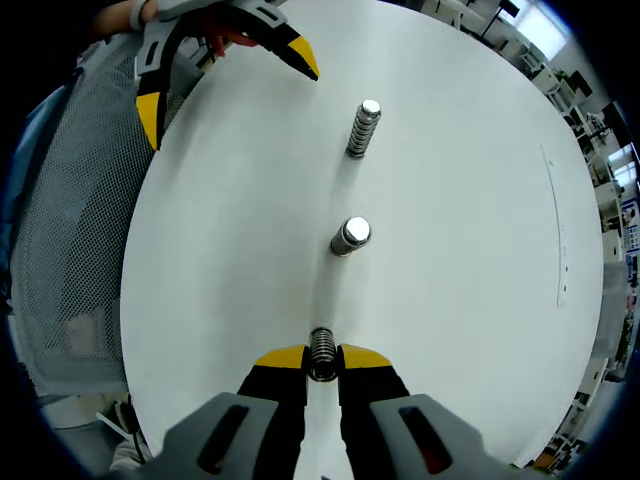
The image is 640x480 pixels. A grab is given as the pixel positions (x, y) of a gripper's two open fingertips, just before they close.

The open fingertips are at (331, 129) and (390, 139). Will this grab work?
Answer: Yes

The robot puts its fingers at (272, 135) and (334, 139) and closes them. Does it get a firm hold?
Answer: No

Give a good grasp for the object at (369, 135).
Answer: [[337, 125], [385, 142]]

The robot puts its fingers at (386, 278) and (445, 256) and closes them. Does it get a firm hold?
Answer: No

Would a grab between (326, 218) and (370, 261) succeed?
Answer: Yes

